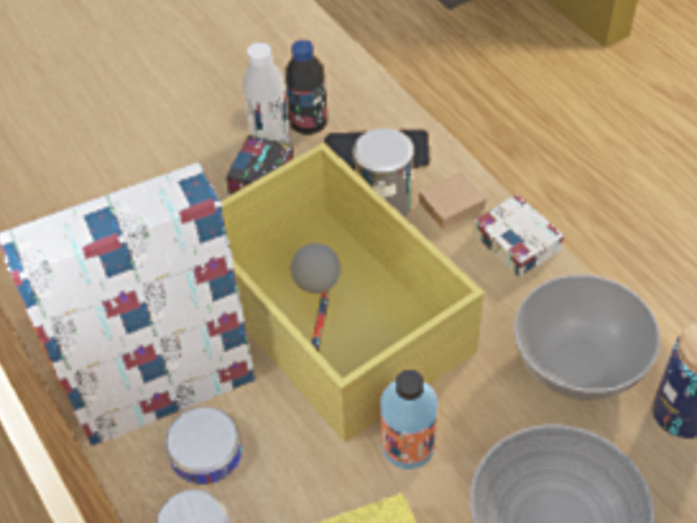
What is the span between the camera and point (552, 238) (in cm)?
137.0

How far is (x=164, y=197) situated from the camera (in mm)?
1039

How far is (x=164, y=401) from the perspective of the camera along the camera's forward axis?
123.8 cm

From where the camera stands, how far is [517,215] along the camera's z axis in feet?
4.577

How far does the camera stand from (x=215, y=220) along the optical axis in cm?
105.1

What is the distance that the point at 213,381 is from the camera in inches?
49.24

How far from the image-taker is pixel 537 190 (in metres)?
2.352

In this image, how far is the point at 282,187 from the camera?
135.4 cm

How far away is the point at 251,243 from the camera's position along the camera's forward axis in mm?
1388
